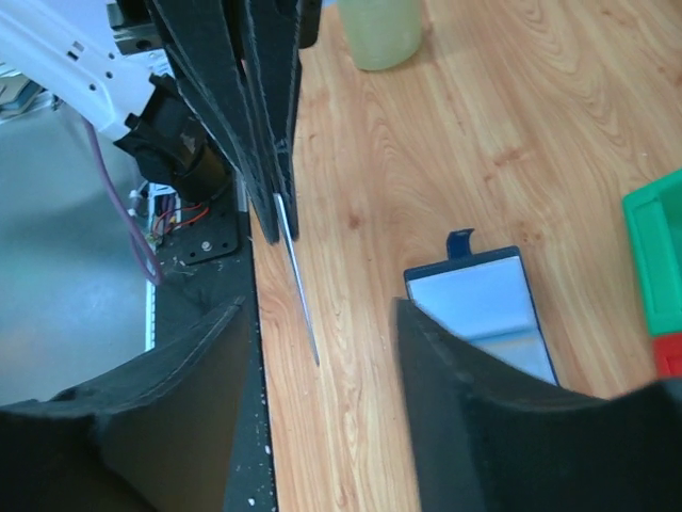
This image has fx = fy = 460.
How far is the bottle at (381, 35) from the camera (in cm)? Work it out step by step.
Actual span: about 9.3 cm
Edges: (344, 35), (422, 35)
Span in pixels = 422 - 344 = 78 px
Depth = focal length * actual span / span in pixels = 460 * 9.3 / 78 = 54.8 cm
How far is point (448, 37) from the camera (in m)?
0.545
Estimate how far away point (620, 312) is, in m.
0.376
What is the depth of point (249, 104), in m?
0.141
